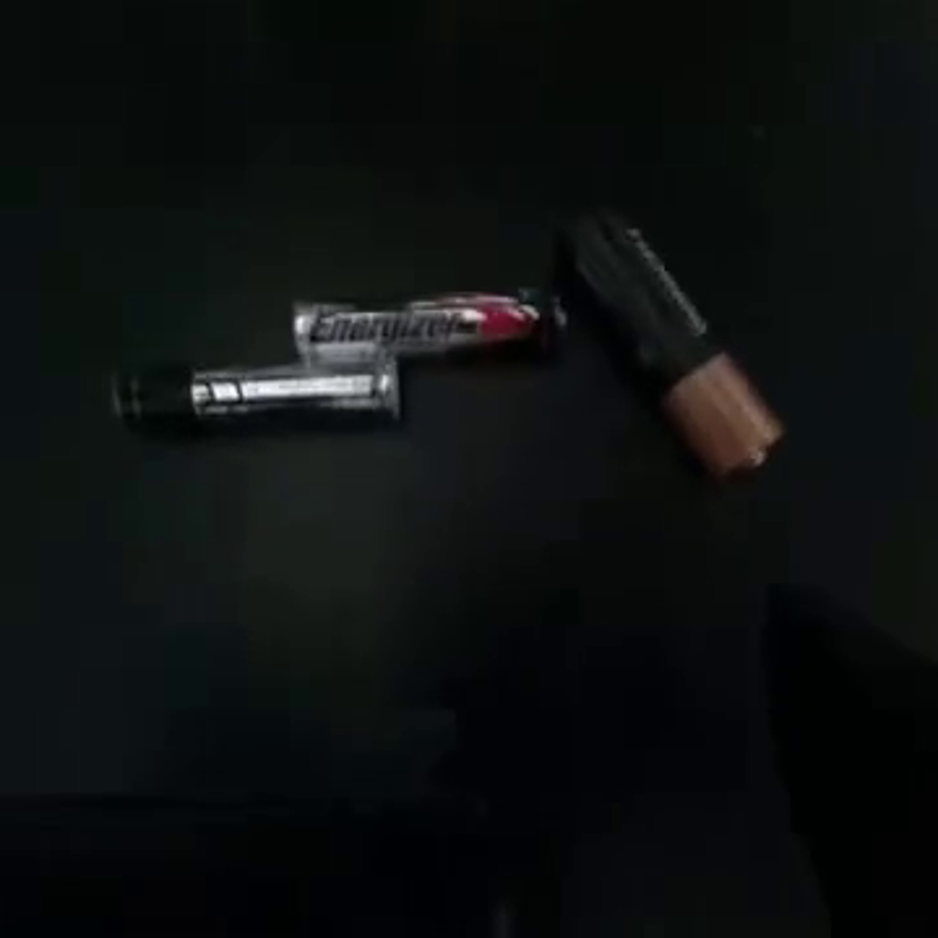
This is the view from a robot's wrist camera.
Centering the tool tip on the small battery at (173, 399) calls for a sideways translation of 3.0 inches to the left.
In the gripper's forward direction, the gap from the tips to the small battery at (173, 399) measures 1.3 inches.
For the arm to point straight at the small battery at (173, 399), its up/down shift in the gripper's own frame is 0.8 inches up.
